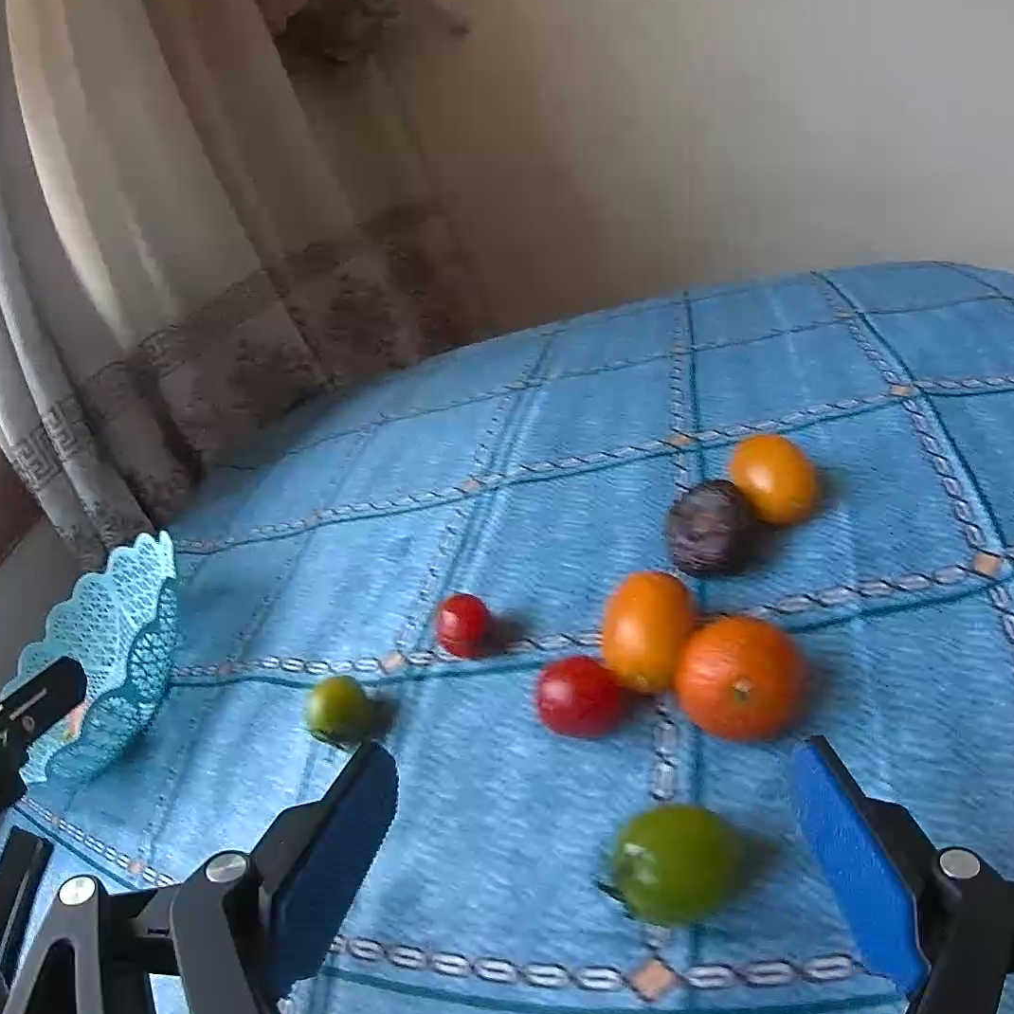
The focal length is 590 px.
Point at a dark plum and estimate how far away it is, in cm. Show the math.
Position in the image: (710, 527)
Opposite edges: (678, 496), (742, 570)
Size in the image = √((742 − 678)² + (570 − 496)²) = 98 px
Actual size ≈ 4.0 cm
Distance = focal length × actual size ÷ size in the image = 590 × 4.0 ÷ 98 = 24.1 cm
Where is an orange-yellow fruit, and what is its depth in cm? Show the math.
Position in the image: (648, 628)
Opposite edges: (622, 681), (669, 575)
Size in the image = √((669 − 622)² + (681 − 575)²) = 116 px
Actual size ≈ 3.8 cm
Distance = focal length × actual size ÷ size in the image = 590 × 3.8 ÷ 116 = 19.3 cm
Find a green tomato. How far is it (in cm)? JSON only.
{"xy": [675, 862], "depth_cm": 13.0}
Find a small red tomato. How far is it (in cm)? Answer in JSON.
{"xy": [463, 624], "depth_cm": 22.9}
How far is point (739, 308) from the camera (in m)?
0.43
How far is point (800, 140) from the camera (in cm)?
78.7
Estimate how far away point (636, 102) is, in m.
0.79
